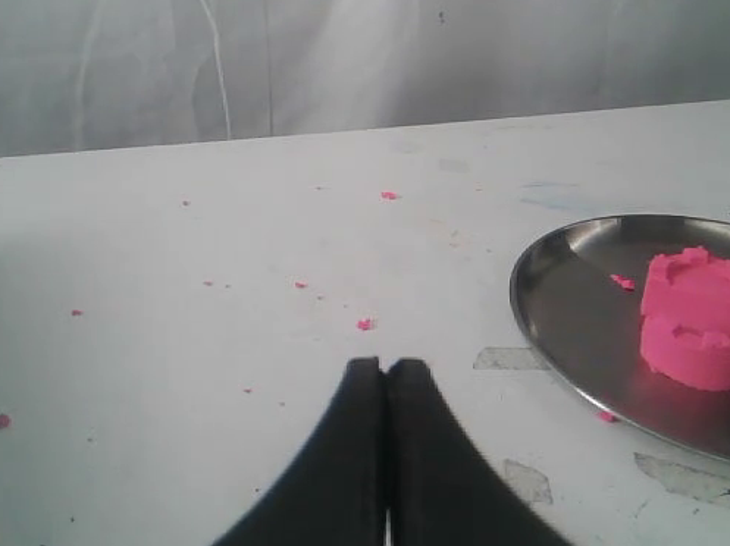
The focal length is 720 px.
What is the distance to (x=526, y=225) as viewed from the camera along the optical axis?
22.32 inches

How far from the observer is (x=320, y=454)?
8.8cm

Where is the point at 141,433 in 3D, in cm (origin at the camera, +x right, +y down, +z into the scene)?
(-11.1, 8.0, 37.2)

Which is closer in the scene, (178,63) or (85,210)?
(85,210)

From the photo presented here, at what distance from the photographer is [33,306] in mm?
466

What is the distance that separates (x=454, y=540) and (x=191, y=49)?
755 mm

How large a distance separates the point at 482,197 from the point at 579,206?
8.0cm

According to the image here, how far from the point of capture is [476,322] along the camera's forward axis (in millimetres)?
456

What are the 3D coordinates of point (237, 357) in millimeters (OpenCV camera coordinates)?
(-74, 48, 423)

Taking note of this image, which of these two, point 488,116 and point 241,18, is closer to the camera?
point 241,18

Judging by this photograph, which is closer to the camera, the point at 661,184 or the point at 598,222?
the point at 598,222

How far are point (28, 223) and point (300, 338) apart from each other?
262 mm

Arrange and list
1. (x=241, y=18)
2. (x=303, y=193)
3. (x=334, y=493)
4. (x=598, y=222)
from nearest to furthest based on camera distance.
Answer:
(x=334, y=493)
(x=598, y=222)
(x=303, y=193)
(x=241, y=18)

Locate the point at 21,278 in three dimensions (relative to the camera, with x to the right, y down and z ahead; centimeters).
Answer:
(-22.9, 0.3, 49.3)

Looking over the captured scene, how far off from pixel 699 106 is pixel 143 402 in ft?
2.335

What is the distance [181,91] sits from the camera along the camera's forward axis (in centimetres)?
77.2

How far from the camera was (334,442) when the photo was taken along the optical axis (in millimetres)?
90

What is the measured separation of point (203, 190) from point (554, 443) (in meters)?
0.374

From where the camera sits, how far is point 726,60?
2.856 feet

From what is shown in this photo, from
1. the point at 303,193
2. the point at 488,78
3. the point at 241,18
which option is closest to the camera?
the point at 303,193

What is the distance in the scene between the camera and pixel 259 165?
2.186 ft

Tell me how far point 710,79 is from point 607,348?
0.601 metres

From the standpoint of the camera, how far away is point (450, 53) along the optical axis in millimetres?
800
